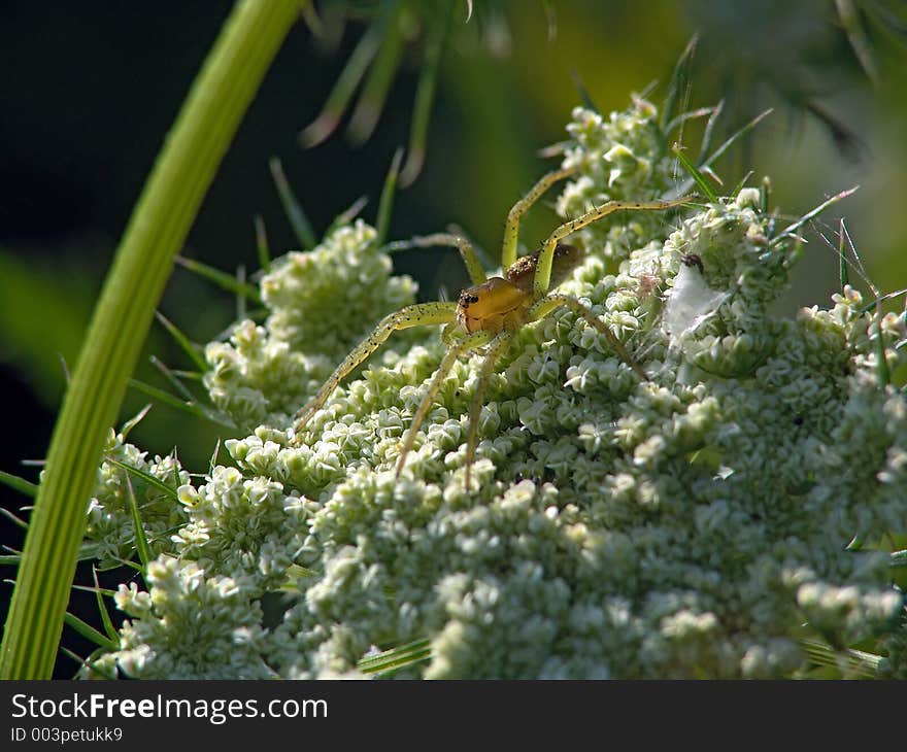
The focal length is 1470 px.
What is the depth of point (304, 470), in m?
0.082
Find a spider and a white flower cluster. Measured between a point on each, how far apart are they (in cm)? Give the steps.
Spider: pixel (491, 307), depth ≈ 9.0 cm
White flower cluster: pixel (304, 326), depth ≈ 9.8 cm
Gap in the image plane ≈ 1.2 cm
Depth gap = 9.8 - 9.0 = 0.8 cm
Distance = √(gap in the image plane² + depth gap²) = √(1.2² + 0.8²) = 1.4 cm
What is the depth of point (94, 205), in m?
0.139
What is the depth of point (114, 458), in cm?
8.5
